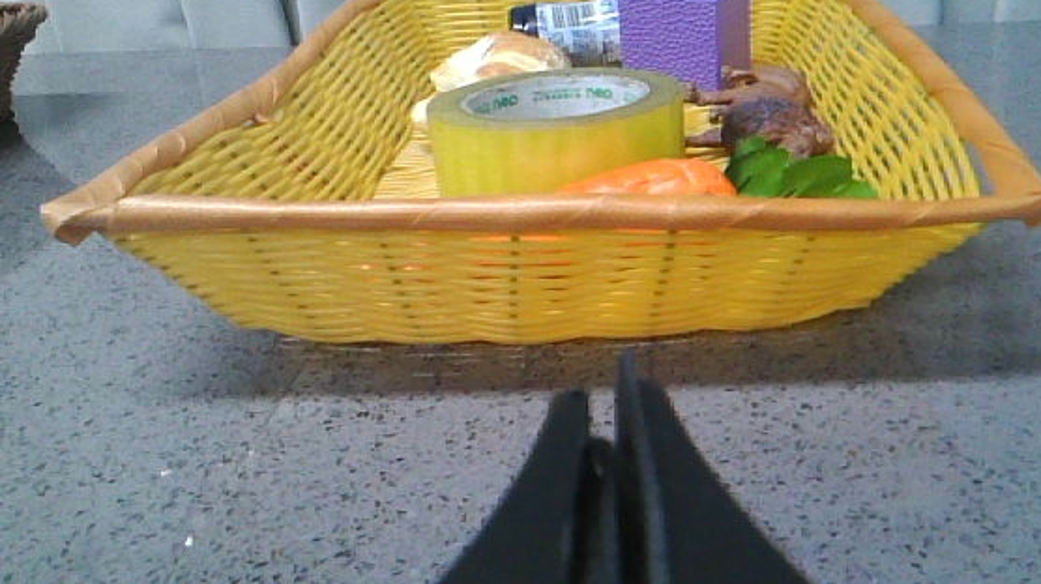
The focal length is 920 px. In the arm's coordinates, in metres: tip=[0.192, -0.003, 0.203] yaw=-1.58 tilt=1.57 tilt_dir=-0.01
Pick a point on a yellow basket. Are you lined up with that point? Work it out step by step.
Yellow basket: pixel (560, 270)
Spot straight below the gripper: below the image
Offset right in the image ≈ -0.017 m
Offset up in the image ≈ 0.157 m
Image right, in the arm's axes = (cos(yaw), sin(yaw)) = (cos(-1.58), sin(-1.58)) = (-0.009, -1.000)
Image up, in the arm's axes = (-sin(yaw), cos(yaw)) = (1.000, -0.009)
Move = offset right × image right + offset up × image up = -0.017 × (-0.009, -1.000) + 0.157 × (1.000, -0.009) = (0.157, 0.016) m
Goal = tip + move = (0.192, -0.003) + (0.157, 0.016) = (0.349, 0.013) m
Length of the move = √(0.157² + 0.016²) = 0.158 m
Lined up (within 0.02 m)? 0.158 ≥ 0.02, so no
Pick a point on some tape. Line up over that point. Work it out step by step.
Tape: pixel (553, 126)
Spot straight below the gripper: below the image
Offset right in the image ≈ -0.021 m
Offset up in the image ≈ 0.237 m
Image right, in the arm's axes = (cos(yaw), sin(yaw)) = (cos(-1.58), sin(-1.58)) = (-0.009, -1.000)
Image up, in the arm's axes = (-sin(yaw), cos(yaw)) = (1.000, -0.009)
Move = offset right × image right + offset up × image up = -0.021 × (-0.009, -1.000) + 0.237 × (1.000, -0.009) = (0.237, 0.019) m
Goal = tip + move = (0.192, -0.003) + (0.237, 0.019) = (0.429, 0.016) m
Length of the move = √(0.237² + 0.019²) = 0.238 m
Lined up before the move (within 0.02 m)? 0.238 ≥ 0.02, so no
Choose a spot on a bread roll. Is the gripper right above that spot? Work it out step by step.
Bread roll: pixel (497, 58)
Spot straight below the gripper: below the image
Offset right in the image ≈ -0.057 m
Offset up in the image ≈ 0.378 m
Image right, in the arm's axes = (cos(yaw), sin(yaw)) = (cos(-1.58), sin(-1.58)) = (-0.009, -1.000)
Image up, in the arm's axes = (-sin(yaw), cos(yaw)) = (1.000, -0.009)
Move = offset right × image right + offset up × image up = -0.057 × (-0.009, -1.000) + 0.378 × (1.000, -0.009) = (0.379, 0.054) m
Goal = tip + move = (0.192, -0.003) + (0.379, 0.054) = (0.571, 0.051) m
Length of the move = √(0.379² + 0.054²) = 0.383 m
Lined up (within 0.02 m)? 0.383 ≥ 0.02, so no
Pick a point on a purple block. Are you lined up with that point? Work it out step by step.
Purple block: pixel (686, 25)
Spot straight below the gripper: below the image
Offset right in the image ≈ 0.044 m
Offset up in the image ≈ 0.416 m
Image right, in the arm's axes = (cos(yaw), sin(yaw)) = (cos(-1.58), sin(-1.58)) = (-0.009, -1.000)
Image up, in the arm's axes = (-sin(yaw), cos(yaw)) = (1.000, -0.009)
Move = offset right × image right + offset up × image up = 0.044 × (-0.009, -1.000) + 0.416 × (1.000, -0.009) = (0.416, -0.048) m
Goal = tip + move = (0.192, -0.003) + (0.416, -0.048) = (0.608, -0.051) m
Length of the move = √(0.416² + (-0.048)²) = 0.419 m
Lined up (within 0.02 m)? 0.419 ≥ 0.02, so no
